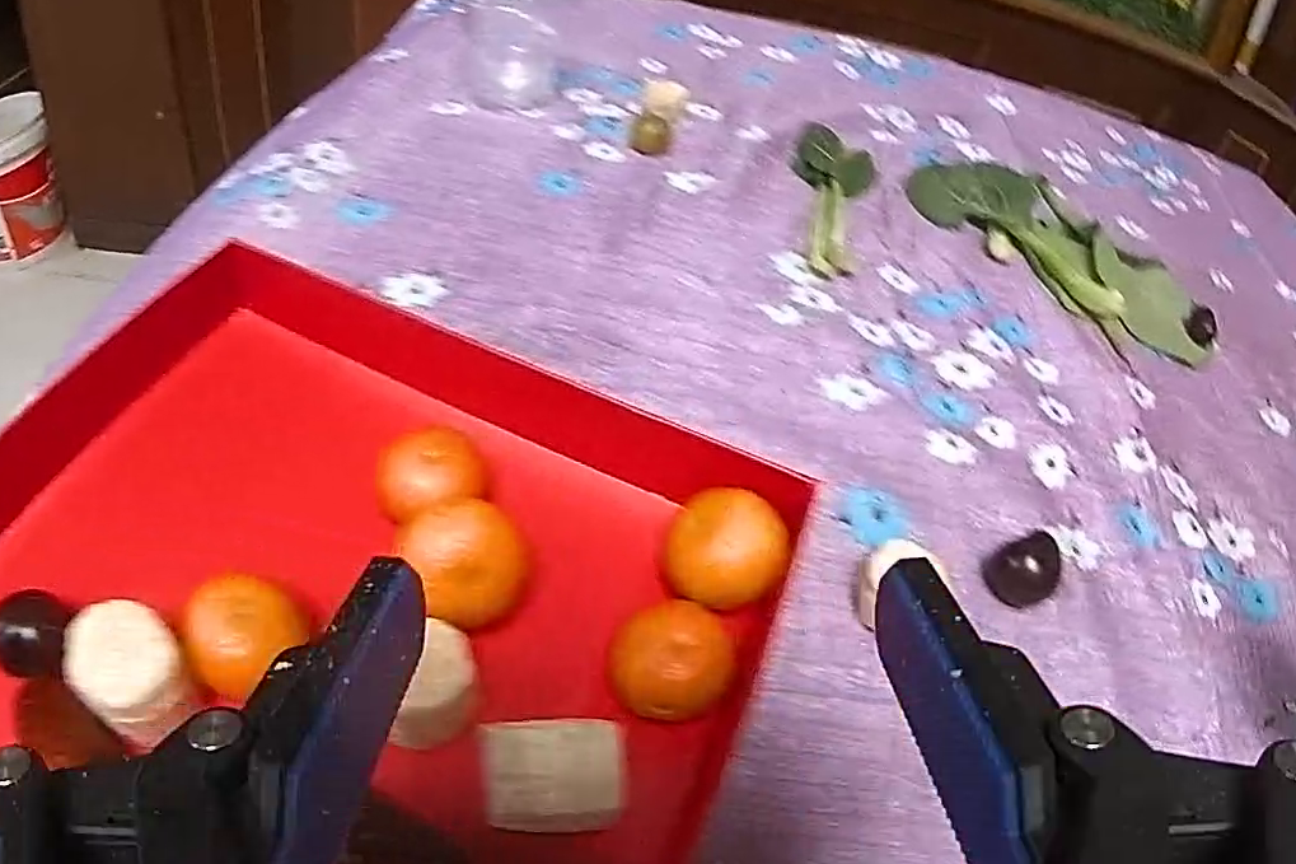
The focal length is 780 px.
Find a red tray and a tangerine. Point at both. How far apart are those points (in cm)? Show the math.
Red tray: at (220, 432), depth ≈ 24.1 cm
Tangerine: at (729, 541), depth ≈ 21.4 cm
Offset in the image plane ≈ 17.3 cm
Depth offset = 24.1 − 21.4 = 2.7 cm
Distance = √(offset in the image plane² + depth offset²) = √(17.3² + 2.7²) = 17.5 cm
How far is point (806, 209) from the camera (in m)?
0.419
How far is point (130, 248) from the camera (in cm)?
145.1
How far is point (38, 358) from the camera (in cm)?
120.5
